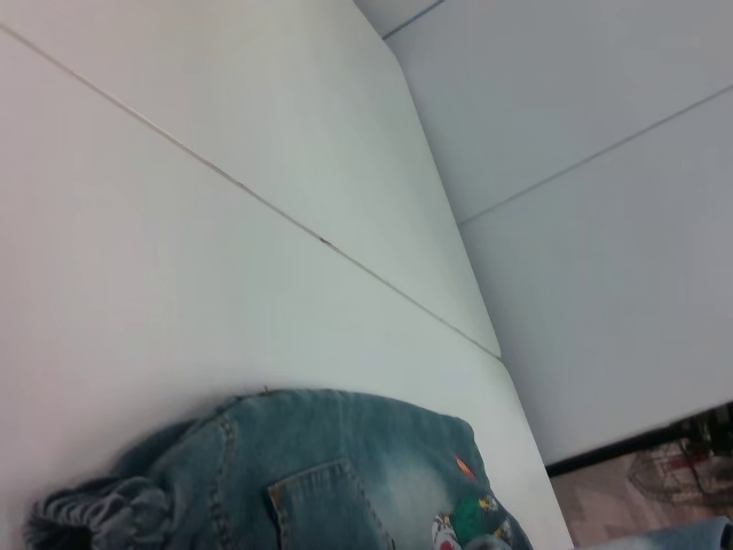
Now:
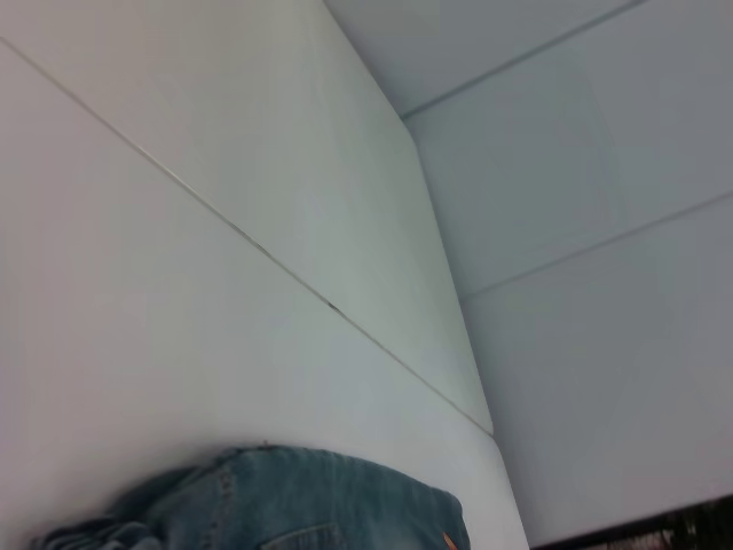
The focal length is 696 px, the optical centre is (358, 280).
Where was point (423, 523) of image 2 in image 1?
[435, 449]
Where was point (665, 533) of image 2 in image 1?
[682, 441]
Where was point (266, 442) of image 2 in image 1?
[266, 388]
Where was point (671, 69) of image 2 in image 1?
out of view
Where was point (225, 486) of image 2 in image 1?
[227, 434]
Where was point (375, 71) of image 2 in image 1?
out of view
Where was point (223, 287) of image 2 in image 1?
[209, 235]
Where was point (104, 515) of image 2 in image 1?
[107, 474]
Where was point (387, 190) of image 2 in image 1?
[375, 121]
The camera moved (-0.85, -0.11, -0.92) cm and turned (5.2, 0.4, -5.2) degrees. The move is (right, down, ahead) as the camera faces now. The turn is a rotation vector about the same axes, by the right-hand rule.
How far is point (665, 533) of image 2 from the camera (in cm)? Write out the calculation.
Match in image 1: (682, 441)
Lens distortion: small
Without the rotation = (682, 441) rotated by (-5.2, -0.4, 5.2) degrees = (666, 538)
Shift in y = 538 - 533 = 5 px, too small to triangulate
Depth by eye ≈ 155.4 cm
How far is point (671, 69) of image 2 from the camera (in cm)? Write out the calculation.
Match in image 1: out of view, so can't triangulate
Depth by eye ≈ 111.8 cm
